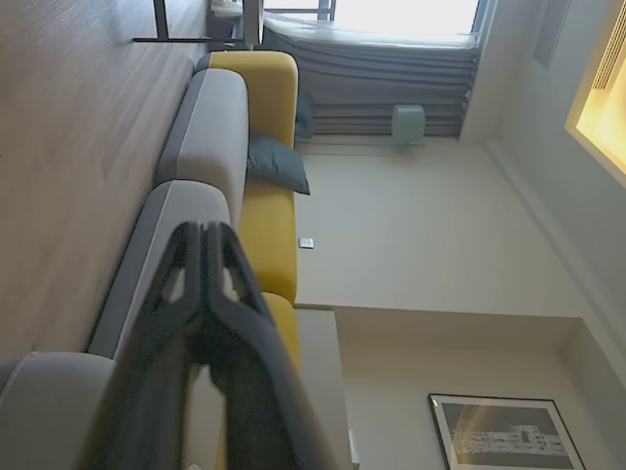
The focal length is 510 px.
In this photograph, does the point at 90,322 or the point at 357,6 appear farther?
the point at 357,6

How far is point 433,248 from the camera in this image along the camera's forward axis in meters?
3.43

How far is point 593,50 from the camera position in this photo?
3161mm

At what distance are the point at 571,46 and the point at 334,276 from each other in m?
2.22

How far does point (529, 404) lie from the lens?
10.267 ft

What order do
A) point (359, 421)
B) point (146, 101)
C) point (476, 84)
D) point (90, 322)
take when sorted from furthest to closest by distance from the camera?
point (476, 84)
point (359, 421)
point (146, 101)
point (90, 322)

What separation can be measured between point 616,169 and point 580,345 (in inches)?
39.60

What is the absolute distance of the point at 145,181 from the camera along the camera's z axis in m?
1.90

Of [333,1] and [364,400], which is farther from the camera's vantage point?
[333,1]

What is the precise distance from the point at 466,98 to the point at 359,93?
875mm

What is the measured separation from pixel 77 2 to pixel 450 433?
2.72 meters

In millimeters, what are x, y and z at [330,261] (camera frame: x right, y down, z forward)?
(89, 156, 3171)

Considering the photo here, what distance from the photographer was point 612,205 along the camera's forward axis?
3230 mm

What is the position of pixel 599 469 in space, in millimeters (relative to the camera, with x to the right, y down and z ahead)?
(1405, 1158, 2910)

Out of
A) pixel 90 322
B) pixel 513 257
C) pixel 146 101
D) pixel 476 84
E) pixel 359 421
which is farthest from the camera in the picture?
pixel 476 84

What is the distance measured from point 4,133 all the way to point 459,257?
295.8 cm

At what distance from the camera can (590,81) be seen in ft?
10.60

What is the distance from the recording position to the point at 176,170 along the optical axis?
201.7 centimetres

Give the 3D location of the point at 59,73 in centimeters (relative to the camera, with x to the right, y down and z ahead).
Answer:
(-58.8, -37.3, 105.5)

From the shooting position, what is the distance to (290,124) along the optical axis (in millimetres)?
3223

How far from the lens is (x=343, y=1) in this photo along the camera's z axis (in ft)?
12.71

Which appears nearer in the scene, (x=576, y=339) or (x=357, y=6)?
(x=576, y=339)

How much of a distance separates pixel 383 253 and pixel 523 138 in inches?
64.40
